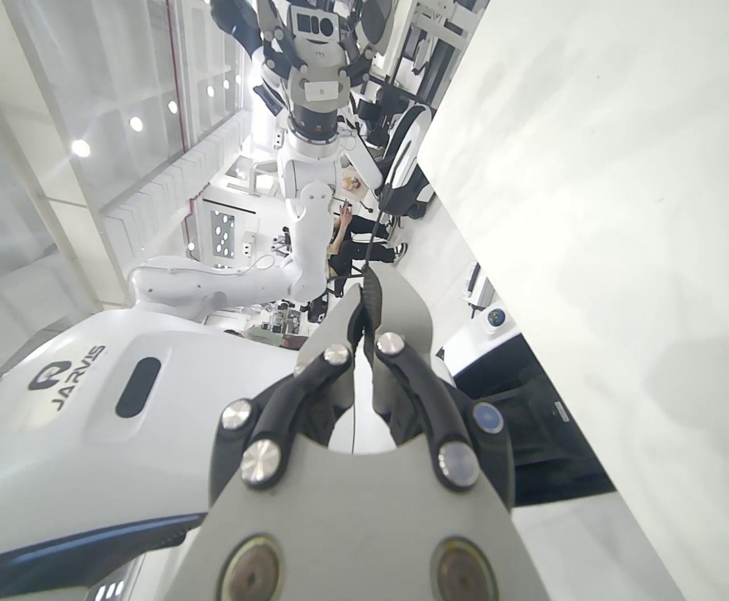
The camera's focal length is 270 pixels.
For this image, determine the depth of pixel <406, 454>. 0.062 m, roughly.
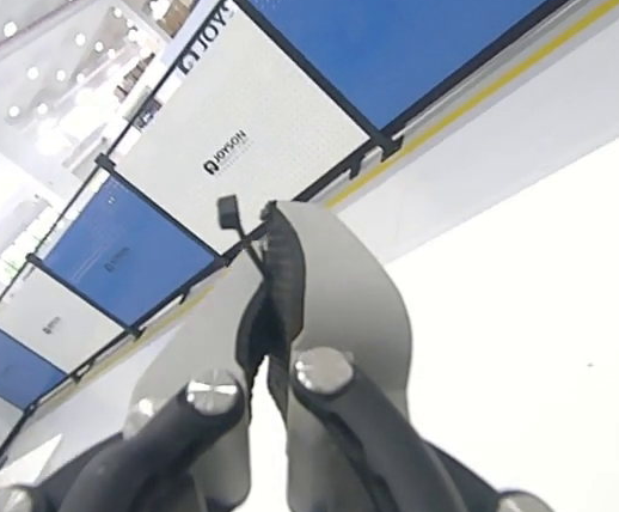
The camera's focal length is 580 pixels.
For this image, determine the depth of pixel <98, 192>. 3.215 m, roughly.
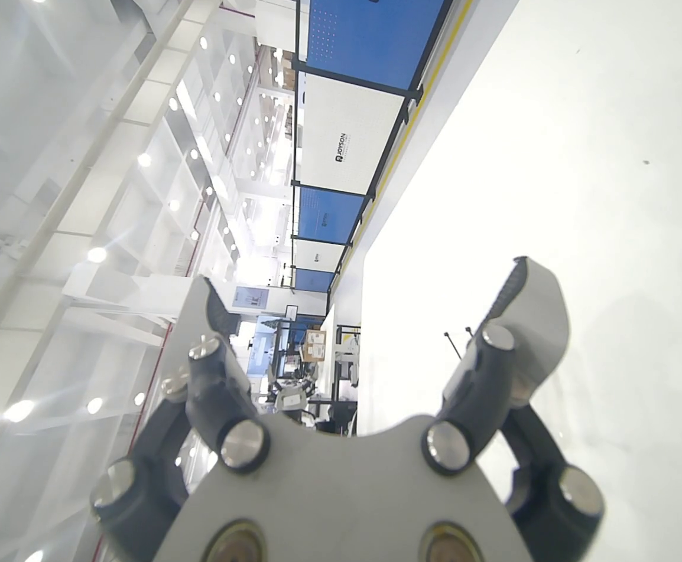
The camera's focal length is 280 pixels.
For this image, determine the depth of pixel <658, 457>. 0.152 m, roughly.
